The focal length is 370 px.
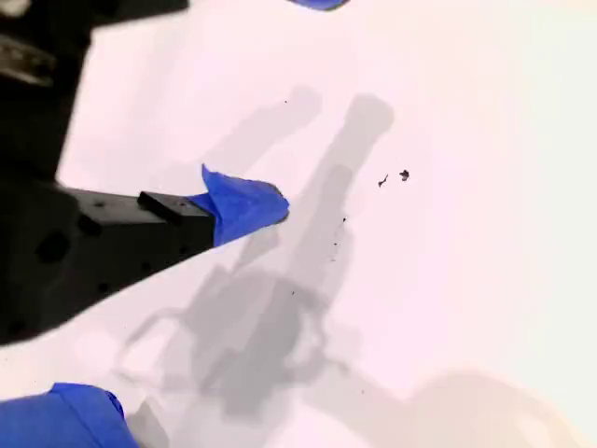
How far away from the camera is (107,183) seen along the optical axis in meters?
0.191
